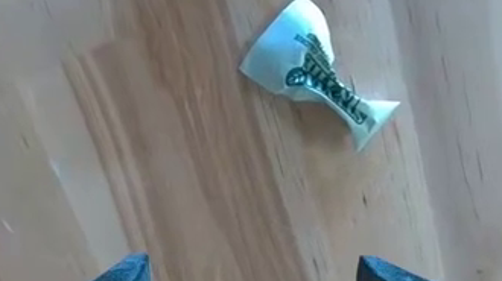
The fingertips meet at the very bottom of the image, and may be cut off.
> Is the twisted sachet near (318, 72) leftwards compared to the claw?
No.
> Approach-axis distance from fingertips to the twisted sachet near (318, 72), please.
8.1 centimeters.
